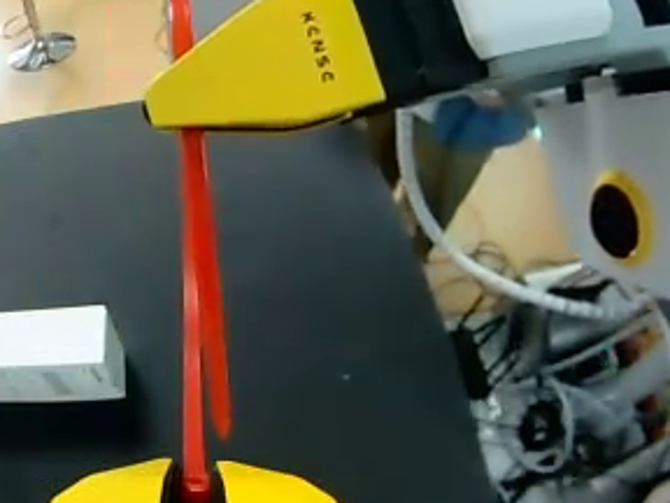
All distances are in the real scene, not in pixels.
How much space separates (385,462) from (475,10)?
51.2cm

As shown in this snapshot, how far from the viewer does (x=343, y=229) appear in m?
0.688

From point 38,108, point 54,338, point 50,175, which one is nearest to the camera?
point 54,338

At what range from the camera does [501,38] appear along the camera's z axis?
0.265ft

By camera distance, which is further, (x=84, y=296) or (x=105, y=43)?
(x=105, y=43)

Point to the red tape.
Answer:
(191, 282)

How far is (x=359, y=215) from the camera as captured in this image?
0.709 meters

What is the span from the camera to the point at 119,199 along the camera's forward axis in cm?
65.5

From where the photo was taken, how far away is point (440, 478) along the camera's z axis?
1.676 feet

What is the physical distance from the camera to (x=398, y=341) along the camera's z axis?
1.979 feet

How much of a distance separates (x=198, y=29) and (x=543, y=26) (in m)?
1.830

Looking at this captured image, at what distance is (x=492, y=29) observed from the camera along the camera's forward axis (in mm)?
80

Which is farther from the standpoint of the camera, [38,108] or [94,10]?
[94,10]

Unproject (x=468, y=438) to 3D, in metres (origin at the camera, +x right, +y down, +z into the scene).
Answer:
(0.169, 0.217, 0.545)

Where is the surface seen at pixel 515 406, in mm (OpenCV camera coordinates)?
(510, 406, 1238)

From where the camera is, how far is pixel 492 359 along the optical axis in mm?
1342

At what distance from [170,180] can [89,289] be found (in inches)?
8.38

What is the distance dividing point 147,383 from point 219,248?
20.6cm
